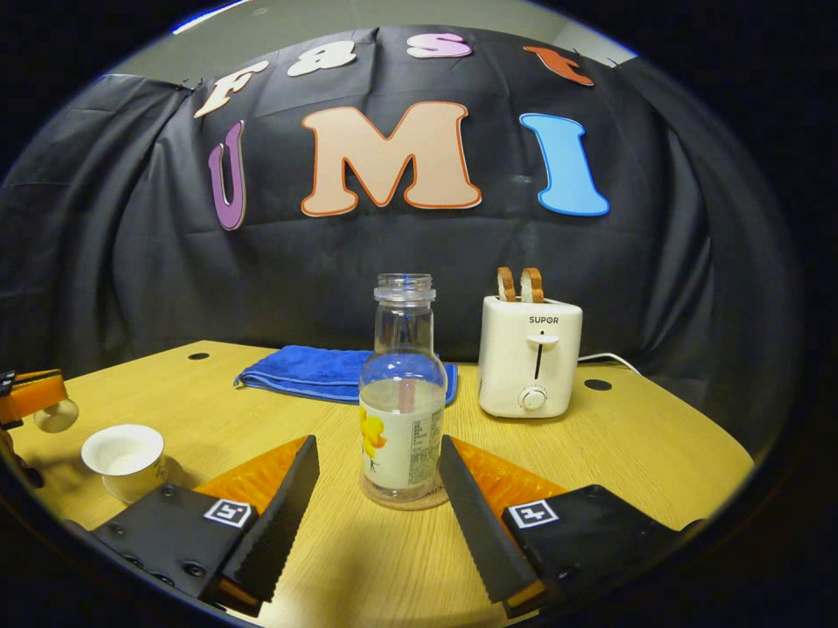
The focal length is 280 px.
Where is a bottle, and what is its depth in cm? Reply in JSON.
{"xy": [403, 381], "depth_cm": 15.4}
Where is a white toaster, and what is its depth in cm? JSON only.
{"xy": [530, 330], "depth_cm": 27.9}
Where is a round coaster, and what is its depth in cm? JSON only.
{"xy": [433, 499], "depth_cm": 17.8}
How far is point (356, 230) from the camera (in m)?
0.525
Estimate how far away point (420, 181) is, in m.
0.472
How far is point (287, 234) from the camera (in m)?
0.557
